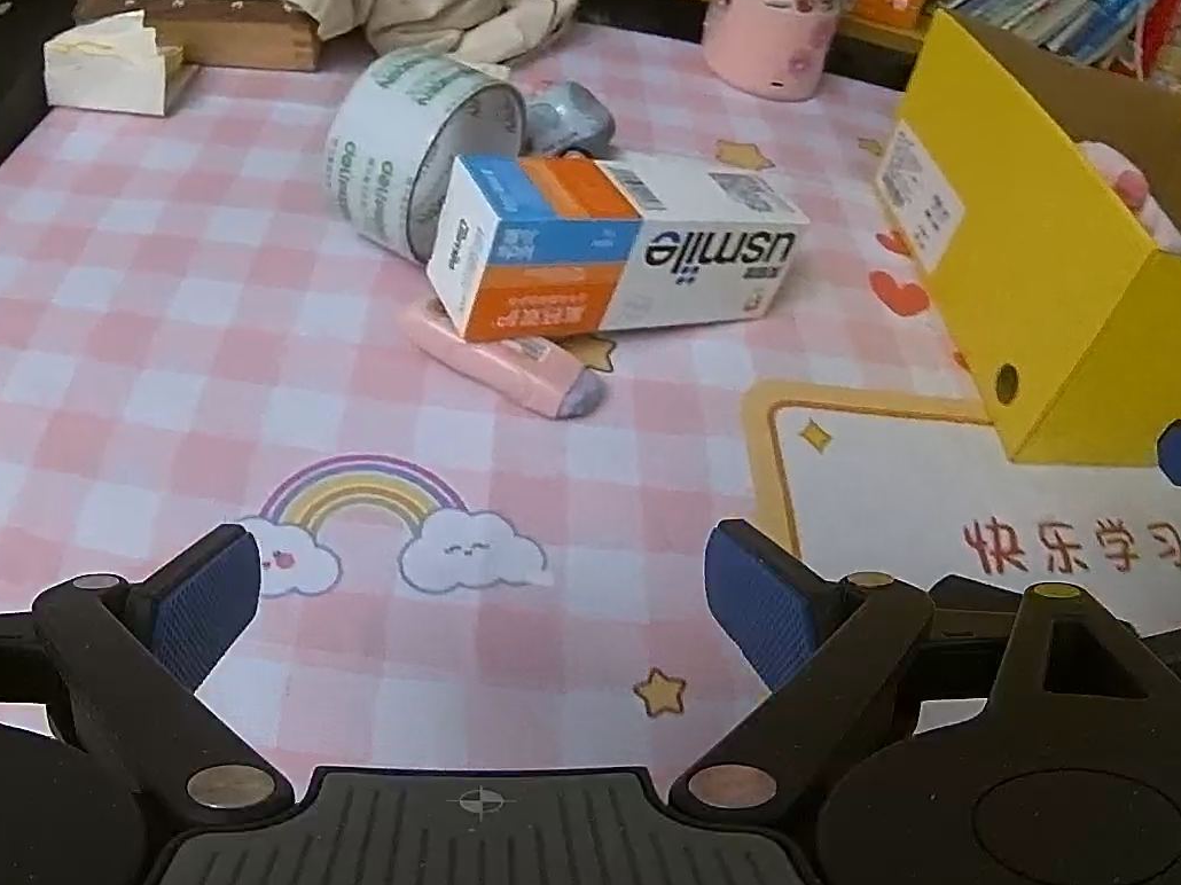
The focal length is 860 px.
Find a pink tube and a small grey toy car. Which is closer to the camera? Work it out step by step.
Pink tube: at (507, 359), depth ≈ 30.8 cm
Small grey toy car: at (570, 118), depth ≈ 37.4 cm
Comparison: 30.8 < 37.4
Closer: pink tube
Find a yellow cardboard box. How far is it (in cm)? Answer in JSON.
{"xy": [1092, 273], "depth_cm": 27.4}
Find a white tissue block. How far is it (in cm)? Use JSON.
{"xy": [111, 72], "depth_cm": 42.1}
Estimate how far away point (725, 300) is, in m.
0.347
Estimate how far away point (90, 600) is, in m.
0.088
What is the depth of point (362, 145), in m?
0.320
